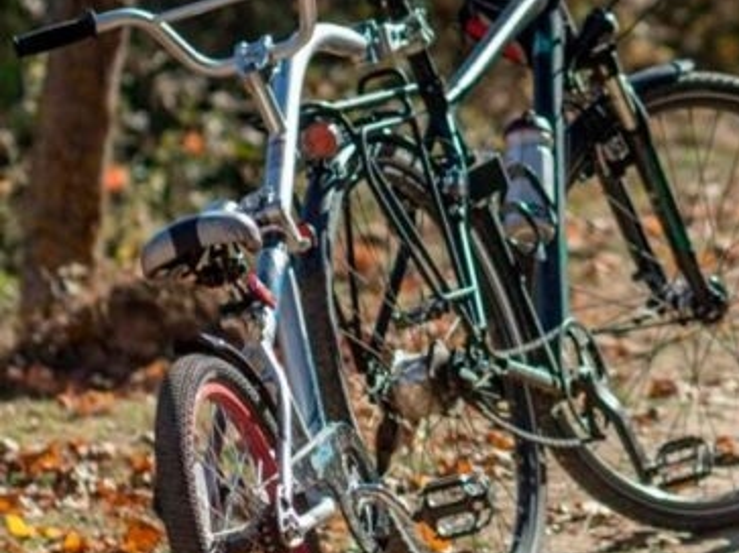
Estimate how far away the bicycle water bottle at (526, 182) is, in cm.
1071.6
